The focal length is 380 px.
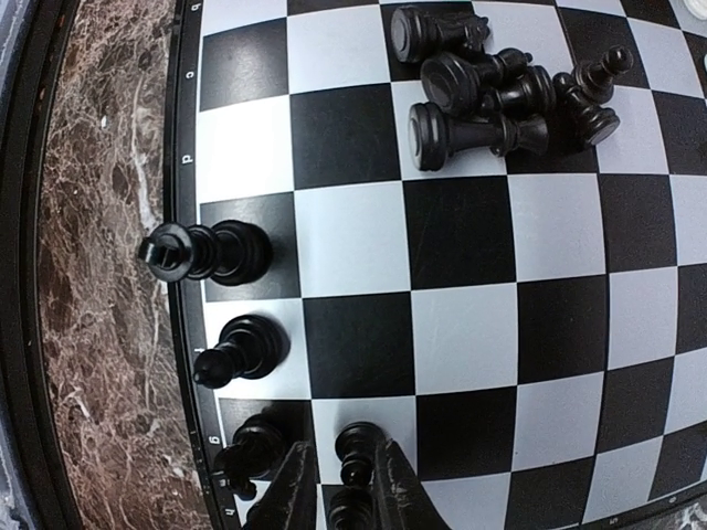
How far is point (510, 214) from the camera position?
102 mm

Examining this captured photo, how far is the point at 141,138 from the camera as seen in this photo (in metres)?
0.134

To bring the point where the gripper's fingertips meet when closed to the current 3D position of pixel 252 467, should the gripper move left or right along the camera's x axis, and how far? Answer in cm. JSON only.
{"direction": "left", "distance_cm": 2.6}

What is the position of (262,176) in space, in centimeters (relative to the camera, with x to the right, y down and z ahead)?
(-2.4, -2.7, 11.1)

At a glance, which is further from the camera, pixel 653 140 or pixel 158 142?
pixel 158 142

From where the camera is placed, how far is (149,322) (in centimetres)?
13.5

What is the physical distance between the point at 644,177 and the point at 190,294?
6.10 inches

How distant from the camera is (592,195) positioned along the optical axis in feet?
0.324

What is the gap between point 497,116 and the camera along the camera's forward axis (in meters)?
0.091

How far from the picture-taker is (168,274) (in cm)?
7.3

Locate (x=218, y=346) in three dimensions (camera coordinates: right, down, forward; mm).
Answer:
(-31, 20, 90)

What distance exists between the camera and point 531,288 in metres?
0.102

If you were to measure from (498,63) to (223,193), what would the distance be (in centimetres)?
9.1

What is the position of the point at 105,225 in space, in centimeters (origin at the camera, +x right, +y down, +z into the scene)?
(-10.0, -1.7, 13.7)

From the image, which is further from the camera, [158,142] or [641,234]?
[158,142]

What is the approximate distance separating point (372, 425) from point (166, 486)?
10.5cm

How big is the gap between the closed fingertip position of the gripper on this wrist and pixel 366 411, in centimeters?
1.8

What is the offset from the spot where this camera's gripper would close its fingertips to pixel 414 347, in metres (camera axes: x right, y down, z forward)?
(0.020, -0.028, 0.013)

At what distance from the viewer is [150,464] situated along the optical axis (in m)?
0.138

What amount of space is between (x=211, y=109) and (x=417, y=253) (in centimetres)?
8.0

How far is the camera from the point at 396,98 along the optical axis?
10.5 centimetres

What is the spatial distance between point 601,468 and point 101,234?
0.706ft

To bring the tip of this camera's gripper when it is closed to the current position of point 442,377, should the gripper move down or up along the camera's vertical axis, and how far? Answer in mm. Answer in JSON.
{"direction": "up", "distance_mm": 19}

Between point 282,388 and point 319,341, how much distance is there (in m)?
0.020
